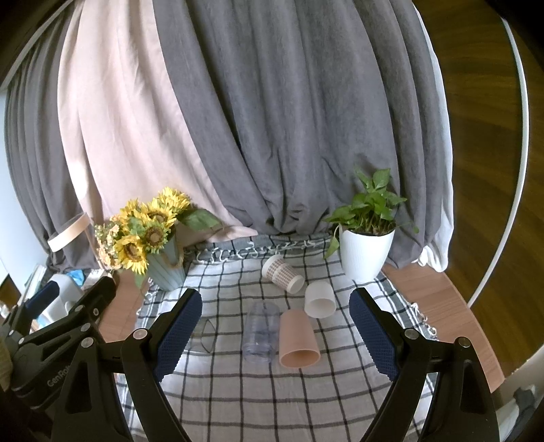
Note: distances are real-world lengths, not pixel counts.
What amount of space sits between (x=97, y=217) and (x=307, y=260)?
79.2 cm

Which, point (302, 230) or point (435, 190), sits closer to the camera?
point (435, 190)

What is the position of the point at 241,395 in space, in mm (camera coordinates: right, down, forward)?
(-60, 298, 297)

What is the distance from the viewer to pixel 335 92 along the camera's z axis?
40.5cm

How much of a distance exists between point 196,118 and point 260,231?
392 mm

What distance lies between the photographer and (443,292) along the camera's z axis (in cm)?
41.1

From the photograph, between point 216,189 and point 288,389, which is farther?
point 216,189

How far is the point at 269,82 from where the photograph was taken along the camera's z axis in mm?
395

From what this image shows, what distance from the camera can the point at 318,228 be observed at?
63.9 centimetres

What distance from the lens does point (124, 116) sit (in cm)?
41.3

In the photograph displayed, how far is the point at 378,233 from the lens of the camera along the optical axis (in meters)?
0.455

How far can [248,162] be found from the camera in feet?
1.699

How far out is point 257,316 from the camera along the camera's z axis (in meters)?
0.458

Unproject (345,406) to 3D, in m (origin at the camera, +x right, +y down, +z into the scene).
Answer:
(0.124, 0.298, 0.253)

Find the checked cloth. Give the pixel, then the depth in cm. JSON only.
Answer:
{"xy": [272, 391], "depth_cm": 30.1}

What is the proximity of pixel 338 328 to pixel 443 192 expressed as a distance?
1.454 ft

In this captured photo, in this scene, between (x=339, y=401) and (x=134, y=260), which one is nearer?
(x=339, y=401)

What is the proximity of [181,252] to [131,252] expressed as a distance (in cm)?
15.9
